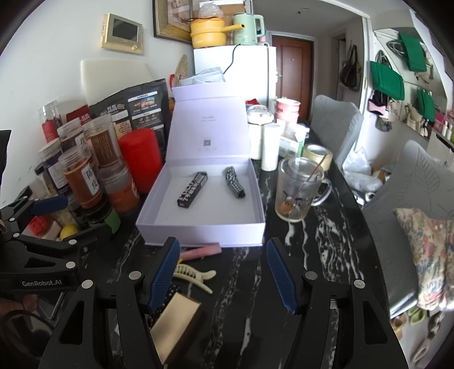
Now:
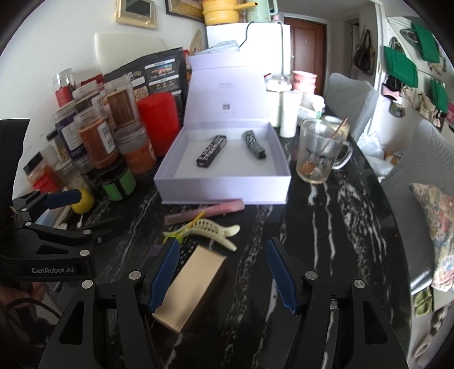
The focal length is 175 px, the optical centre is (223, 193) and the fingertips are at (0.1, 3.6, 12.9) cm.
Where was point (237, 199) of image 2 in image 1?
[214, 243]
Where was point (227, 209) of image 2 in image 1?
[205, 253]
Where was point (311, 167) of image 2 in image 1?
[288, 208]
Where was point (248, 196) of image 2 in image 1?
[225, 240]
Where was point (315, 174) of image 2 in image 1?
[294, 212]
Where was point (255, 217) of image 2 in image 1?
[232, 260]
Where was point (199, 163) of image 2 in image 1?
[179, 204]
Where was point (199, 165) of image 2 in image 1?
[179, 206]
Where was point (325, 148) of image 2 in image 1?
[301, 190]
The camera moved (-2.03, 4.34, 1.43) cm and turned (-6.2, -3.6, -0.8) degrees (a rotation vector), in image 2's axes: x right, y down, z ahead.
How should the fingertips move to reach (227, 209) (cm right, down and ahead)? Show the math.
In image 1: (205, 253)
Lens distortion: too large to triangulate
Estimated depth ≈ 27.5 cm
Right of the camera = (x - centre x) * depth / focal length = (227 - 223) * 27.5 / 175 = 0.6 cm
Down from the camera = (y - centre y) * depth / focal length = (209 - 193) * 27.5 / 175 = 2.5 cm
Offset = (right, down, depth) - fingertips = (0.6, 2.5, 27.5) - (0.1, 3.6, 12.9) = (0.5, -1.1, 14.6) cm
Between the fingers? no
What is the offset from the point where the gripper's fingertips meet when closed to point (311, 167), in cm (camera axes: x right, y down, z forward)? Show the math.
In image 1: (288, 208)
Lens distortion: too large to triangulate
Estimated depth ≈ 28.9 cm
Right of the camera ≈ 16.1 cm
Down from the camera ≈ -4.8 cm
Offset = (right, down, depth) - fingertips = (16.1, -4.8, 28.9) - (0.1, 3.6, 12.9) = (16.0, -8.4, 16.0) cm
Between the fingers? no
